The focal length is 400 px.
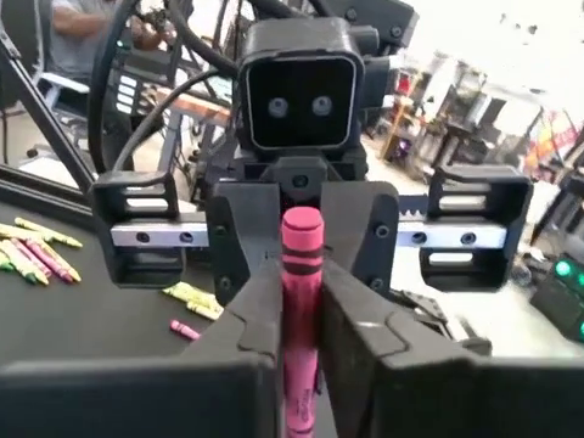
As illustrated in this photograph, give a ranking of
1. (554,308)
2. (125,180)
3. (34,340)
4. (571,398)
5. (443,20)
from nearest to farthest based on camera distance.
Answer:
(571,398) < (125,180) < (34,340) < (554,308) < (443,20)

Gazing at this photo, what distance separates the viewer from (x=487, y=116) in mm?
4910

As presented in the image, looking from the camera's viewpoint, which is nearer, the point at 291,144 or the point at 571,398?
the point at 571,398

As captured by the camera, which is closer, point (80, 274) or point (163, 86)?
point (80, 274)

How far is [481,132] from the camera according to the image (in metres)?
4.94

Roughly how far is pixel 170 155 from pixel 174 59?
494 mm

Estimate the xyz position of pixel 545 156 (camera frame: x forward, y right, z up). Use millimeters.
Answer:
(4419, 2687, 668)

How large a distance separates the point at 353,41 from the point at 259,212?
78 millimetres

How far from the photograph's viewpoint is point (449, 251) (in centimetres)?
18.6

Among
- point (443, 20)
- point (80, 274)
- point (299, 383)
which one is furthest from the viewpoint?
point (443, 20)

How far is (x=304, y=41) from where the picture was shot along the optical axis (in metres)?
0.15

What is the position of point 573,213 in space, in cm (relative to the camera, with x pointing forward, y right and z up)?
(344.4, 231.1, 4.5)

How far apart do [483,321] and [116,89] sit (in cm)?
260.2

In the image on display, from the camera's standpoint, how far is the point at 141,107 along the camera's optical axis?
6.027 feet

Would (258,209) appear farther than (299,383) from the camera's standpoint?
Yes

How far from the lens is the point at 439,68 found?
16.461 ft

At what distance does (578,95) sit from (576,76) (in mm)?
207

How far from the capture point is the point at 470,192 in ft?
0.57

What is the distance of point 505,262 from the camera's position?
180 mm

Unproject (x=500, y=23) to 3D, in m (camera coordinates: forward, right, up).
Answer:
(4.730, 2.395, 2.254)

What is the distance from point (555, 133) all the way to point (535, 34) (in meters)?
1.15

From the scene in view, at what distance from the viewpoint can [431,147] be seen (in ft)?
17.31
